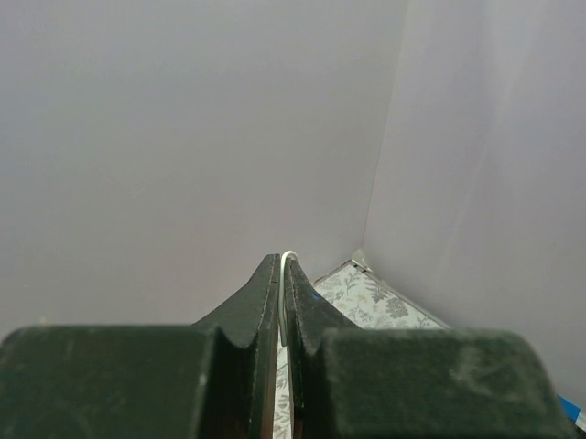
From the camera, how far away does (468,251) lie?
29.27 inches

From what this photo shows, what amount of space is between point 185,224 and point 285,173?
0.207 meters

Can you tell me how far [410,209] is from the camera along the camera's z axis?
83.2 cm

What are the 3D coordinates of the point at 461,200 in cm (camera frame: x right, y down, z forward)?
(35.2, -4.4, 71.8)

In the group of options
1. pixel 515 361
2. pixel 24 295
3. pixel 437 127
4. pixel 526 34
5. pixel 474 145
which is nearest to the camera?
pixel 515 361

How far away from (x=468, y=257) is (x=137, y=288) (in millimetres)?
642

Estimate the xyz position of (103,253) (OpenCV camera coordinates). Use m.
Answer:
(-0.250, 0.042, 0.488)

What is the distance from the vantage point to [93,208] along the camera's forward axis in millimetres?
450

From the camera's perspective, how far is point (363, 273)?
0.956 m

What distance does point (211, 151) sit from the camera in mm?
529

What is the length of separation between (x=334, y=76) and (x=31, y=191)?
48.9cm

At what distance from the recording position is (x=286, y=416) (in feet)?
2.078

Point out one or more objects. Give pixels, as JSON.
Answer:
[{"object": "thin white wire", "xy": [287, 254]}]

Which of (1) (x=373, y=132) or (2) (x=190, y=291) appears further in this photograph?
(1) (x=373, y=132)

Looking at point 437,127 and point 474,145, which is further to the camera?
point 437,127

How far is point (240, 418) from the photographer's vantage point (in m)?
0.050

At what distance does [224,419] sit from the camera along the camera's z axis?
0.039 m

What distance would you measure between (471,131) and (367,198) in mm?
310
